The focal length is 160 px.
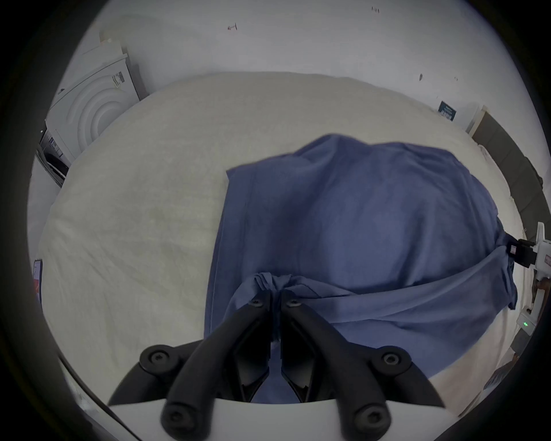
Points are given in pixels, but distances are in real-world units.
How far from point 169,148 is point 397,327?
353 millimetres

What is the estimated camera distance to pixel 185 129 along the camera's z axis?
0.736 feet

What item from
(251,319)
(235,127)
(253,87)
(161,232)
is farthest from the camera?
(253,87)

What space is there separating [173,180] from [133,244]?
0.088 metres

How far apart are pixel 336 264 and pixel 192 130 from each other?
280 millimetres

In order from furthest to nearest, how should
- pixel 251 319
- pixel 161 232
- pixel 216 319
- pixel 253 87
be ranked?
pixel 253 87
pixel 161 232
pixel 216 319
pixel 251 319

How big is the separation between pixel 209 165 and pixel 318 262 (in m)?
0.158

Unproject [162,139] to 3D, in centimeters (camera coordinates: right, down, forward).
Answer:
(-19.7, -14.1, 21.5)

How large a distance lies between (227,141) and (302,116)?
134 mm

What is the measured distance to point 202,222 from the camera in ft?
0.459

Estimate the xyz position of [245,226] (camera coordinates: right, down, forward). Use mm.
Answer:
(-24, 4, 128)

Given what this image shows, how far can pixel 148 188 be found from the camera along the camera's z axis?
0.161 metres

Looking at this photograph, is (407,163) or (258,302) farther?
(407,163)

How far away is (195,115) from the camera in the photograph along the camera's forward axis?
253 mm

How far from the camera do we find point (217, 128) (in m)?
0.218

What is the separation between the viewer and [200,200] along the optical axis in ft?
0.498

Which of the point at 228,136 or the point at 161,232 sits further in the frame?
the point at 228,136

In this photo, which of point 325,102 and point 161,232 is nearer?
point 161,232

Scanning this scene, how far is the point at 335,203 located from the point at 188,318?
158mm

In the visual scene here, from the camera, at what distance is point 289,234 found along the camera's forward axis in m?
0.128

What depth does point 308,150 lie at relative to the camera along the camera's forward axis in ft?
0.502

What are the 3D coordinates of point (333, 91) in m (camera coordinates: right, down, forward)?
(0.163, -0.371, 0.348)

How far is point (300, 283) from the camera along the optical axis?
113mm
